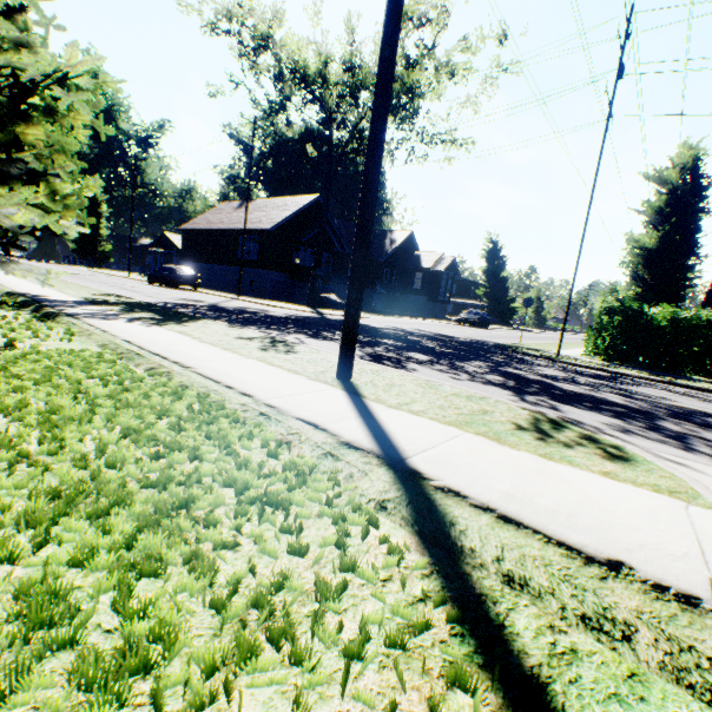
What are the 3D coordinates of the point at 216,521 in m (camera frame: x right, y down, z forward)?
(-0.68, 0.81, 1.87)

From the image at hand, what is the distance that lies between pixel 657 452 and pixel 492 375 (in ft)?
13.0

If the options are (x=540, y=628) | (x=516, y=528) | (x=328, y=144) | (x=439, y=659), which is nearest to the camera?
(x=439, y=659)

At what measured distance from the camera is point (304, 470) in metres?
2.54

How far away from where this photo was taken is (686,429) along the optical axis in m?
5.41

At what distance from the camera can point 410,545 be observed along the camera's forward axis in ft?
6.51

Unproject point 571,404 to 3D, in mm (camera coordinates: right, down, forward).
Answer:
(3452, 777, 6011)

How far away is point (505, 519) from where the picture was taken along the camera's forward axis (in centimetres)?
217

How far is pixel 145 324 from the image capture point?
25.1ft

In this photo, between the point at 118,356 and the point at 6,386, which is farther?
the point at 118,356

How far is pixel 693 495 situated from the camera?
2859 mm

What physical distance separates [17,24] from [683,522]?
876 cm

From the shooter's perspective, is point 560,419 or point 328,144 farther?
point 328,144

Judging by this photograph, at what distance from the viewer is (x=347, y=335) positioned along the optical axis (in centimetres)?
503

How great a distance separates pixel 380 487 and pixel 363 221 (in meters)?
3.52

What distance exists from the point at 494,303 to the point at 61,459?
6326cm

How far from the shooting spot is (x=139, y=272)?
224ft

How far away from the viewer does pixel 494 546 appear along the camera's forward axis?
6.32 ft

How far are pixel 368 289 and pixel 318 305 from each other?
1567 cm

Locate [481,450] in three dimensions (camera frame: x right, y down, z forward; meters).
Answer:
(1.06, 0.80, 3.19)

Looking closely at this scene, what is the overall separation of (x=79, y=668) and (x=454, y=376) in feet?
22.1

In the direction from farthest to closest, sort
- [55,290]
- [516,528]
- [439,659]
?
[55,290], [516,528], [439,659]

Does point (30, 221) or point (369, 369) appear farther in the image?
point (369, 369)
